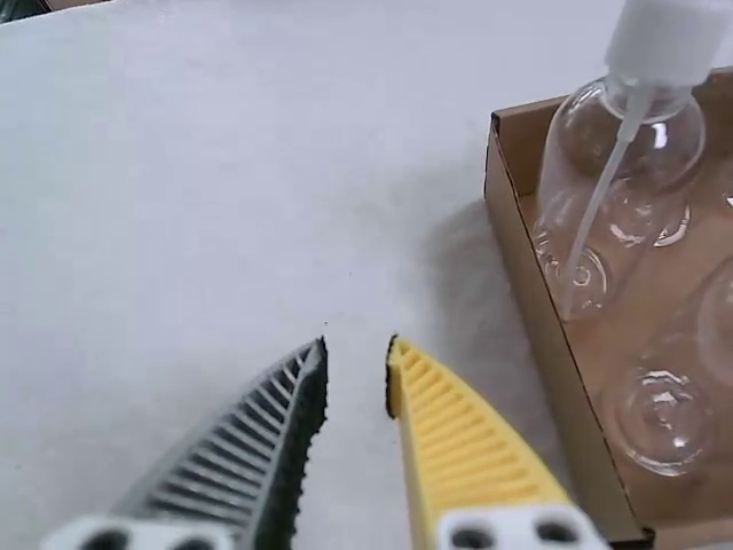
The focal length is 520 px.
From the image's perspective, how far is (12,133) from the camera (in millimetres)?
350

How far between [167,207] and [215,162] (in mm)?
41

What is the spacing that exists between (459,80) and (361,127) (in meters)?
0.072

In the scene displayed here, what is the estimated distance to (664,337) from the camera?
0.800ft

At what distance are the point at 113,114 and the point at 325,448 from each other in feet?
0.873

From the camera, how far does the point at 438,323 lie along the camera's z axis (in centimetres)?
25.2

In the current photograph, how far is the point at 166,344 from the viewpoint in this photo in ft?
0.841

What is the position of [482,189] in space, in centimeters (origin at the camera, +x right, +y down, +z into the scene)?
(6.4, -4.8, 28.5)

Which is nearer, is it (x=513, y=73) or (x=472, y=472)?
(x=472, y=472)

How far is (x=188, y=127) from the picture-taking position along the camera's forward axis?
13.05 inches

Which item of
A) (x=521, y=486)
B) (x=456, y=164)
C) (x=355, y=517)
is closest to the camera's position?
(x=521, y=486)

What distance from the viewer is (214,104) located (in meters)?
0.341

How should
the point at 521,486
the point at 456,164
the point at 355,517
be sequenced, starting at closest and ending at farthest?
1. the point at 521,486
2. the point at 355,517
3. the point at 456,164

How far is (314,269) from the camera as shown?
269 mm

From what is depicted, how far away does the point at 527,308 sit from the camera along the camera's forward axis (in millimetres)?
233

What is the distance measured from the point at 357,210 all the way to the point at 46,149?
0.216m

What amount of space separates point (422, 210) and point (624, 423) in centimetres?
14.1

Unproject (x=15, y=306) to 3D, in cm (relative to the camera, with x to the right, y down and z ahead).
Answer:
(-18.9, 1.6, 27.7)

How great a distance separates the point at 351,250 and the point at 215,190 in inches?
3.61

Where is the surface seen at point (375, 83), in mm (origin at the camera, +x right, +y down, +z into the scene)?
(5, -126, 337)

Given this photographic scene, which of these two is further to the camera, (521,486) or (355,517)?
(355,517)

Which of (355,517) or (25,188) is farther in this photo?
(25,188)

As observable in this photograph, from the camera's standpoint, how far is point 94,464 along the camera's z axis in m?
0.235
